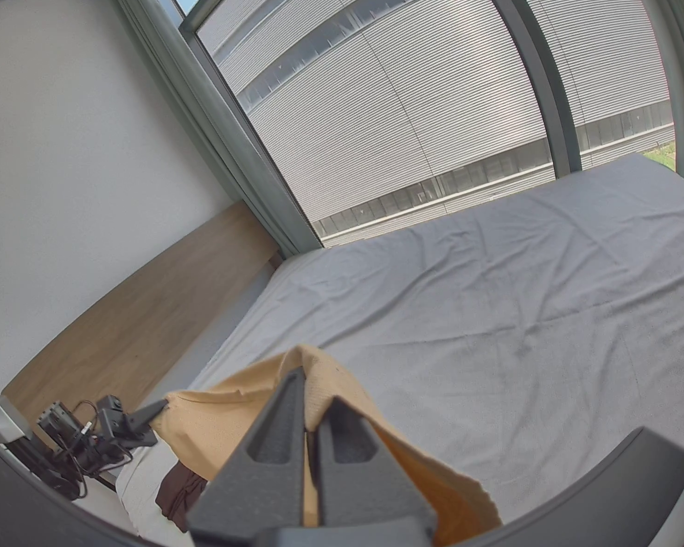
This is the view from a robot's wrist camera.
1. If I'm looking through this camera, how far away is the spot at pixel (x=278, y=140), in cm? Roughly is fine. Write numbers in words.
one hundred eighteen centimetres
2. please estimate depth for the spot at pixel (x=483, y=93)
(Unit: cm) Roughly is fine. Write numbers in words.
eighty centimetres
3. Tell me if the spot at pixel (x=112, y=237) is beyond 50 centimetres from the camera.
yes
4. How far back from the lens is the spot at pixel (x=169, y=278), in cm? Roughly is fine. Write numbers in words.
eighty-eight centimetres
5. Camera-to-spot at pixel (x=430, y=68) range, in cm? Roughly is fine. Write numbers in words.
seventy-nine centimetres
6. In this picture, how far from the camera is the spot at pixel (x=162, y=200), in cm? Roughly is fine. Write numbers in words.
ninety-five centimetres
7. Find the depth of the spot at pixel (x=272, y=79). (Unit: cm) Roughly is fine. Write numbers in words.
ninety-seven centimetres
